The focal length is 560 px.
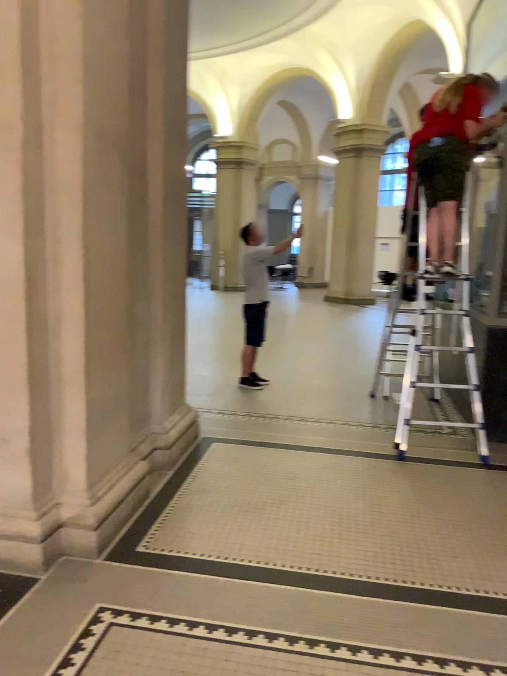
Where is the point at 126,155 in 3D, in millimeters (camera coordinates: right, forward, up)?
(-726, 3186, 1023)

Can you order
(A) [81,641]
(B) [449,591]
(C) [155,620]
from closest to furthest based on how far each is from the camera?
(A) [81,641] → (C) [155,620] → (B) [449,591]

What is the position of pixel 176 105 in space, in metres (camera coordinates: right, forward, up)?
(-0.51, 3.69, 1.52)

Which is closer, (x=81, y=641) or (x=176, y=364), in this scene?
(x=81, y=641)

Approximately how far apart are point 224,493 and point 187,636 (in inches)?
49.8

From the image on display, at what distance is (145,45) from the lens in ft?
10.9

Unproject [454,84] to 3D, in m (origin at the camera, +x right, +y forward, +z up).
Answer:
(1.45, 4.09, 1.83)

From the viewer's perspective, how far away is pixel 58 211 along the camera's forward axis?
253 cm

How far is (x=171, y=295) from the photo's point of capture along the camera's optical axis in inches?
155

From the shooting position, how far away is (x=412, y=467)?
3.91 meters

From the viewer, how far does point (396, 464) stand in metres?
3.96

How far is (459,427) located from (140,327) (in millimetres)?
2445

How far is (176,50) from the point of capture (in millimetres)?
3670

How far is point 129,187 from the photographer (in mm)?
3254

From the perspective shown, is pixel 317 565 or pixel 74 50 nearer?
pixel 74 50

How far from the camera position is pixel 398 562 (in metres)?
2.72

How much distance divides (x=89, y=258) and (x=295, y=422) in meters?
2.65

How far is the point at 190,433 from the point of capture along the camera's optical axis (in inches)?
162

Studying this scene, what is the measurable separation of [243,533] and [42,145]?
6.94 ft

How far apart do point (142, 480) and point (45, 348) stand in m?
1.12

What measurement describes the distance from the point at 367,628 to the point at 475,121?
11.3 ft

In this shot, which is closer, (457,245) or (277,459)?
(277,459)

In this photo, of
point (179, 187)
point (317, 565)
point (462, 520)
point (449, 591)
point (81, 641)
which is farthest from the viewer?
point (179, 187)
